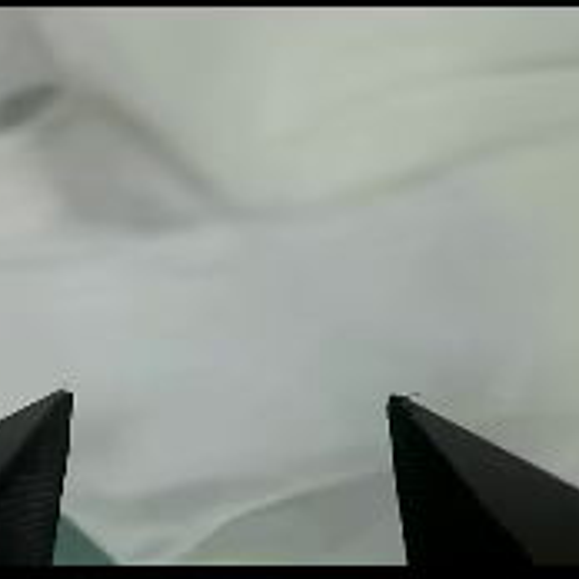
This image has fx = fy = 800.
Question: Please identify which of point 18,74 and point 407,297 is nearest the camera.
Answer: Point 18,74.

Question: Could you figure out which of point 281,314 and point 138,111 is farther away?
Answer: Point 281,314.

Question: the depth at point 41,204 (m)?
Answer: 0.187 meters.

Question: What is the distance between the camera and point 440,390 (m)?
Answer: 0.301 meters.

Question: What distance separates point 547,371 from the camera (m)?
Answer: 0.317 meters.

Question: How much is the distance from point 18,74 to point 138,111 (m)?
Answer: 0.028 meters.

